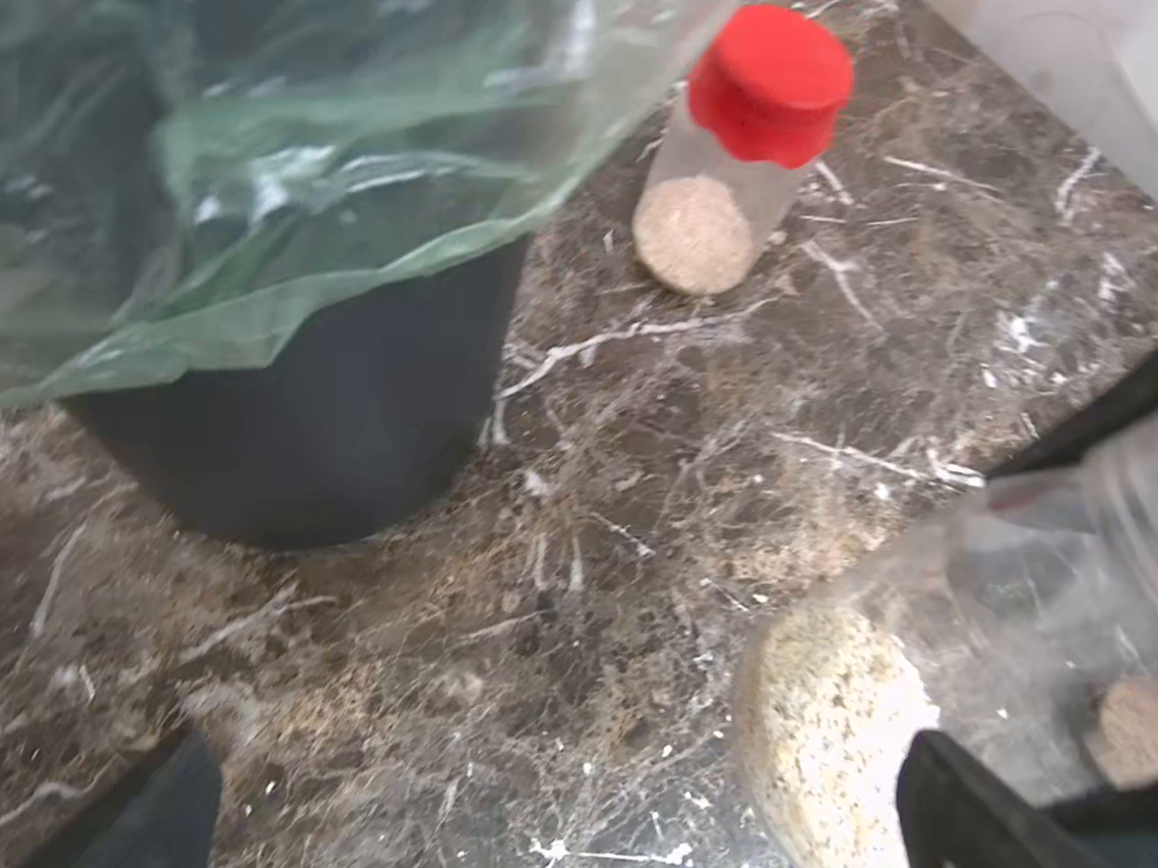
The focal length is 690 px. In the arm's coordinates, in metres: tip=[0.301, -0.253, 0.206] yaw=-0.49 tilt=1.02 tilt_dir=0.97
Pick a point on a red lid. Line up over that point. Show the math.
Red lid: pixel (772, 75)
Spot straight below the gripper: (473, 800)
Error right in the image ≈ 0.104 m
Error up in the image ≈ 0.246 m
Image right, in the arm's axes = (cos(yaw), sin(yaw)) = (cos(-0.49), sin(-0.49)) = (0.882, -0.471)
Image up, in the arm's axes = (-sin(yaw), cos(yaw)) = (0.471, 0.882)
Move = error right × image right + error up × image up = 0.104 × (0.882, -0.471) + 0.246 × (0.471, 0.882) = (0.208, 0.168) m
New position = tip + move = (0.301, -0.253) + (0.208, 0.168) = (0.509, -0.085) m
Distance to move = √(0.208² + 0.168²) = 0.267 m
Already lined up (within 0.02 m)? 0.267 ≥ 0.02, so no
